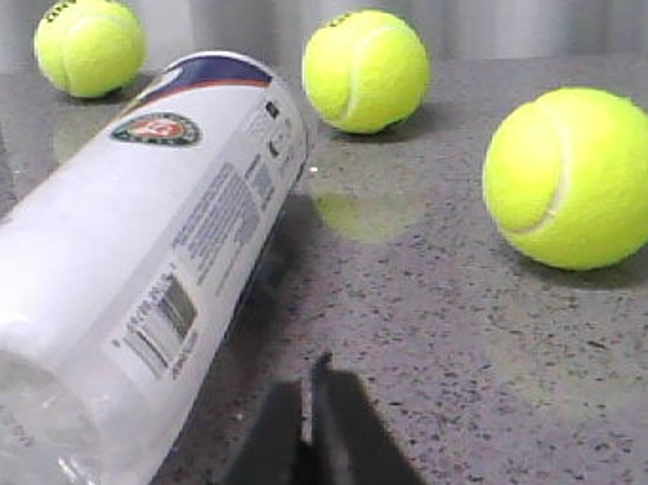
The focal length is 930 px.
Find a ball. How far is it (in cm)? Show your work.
Pixel: (578, 179)
Edge pixels: (580, 88), (580, 271)
Apparent size = 271 − 88 = 183 px
True size ≈ 6.6 cm
Depth = focal length × true size / apparent size = 930 × 6.6 / 183 = 33.5 cm
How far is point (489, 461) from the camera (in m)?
0.249
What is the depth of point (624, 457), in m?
0.247
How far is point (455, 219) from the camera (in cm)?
39.7
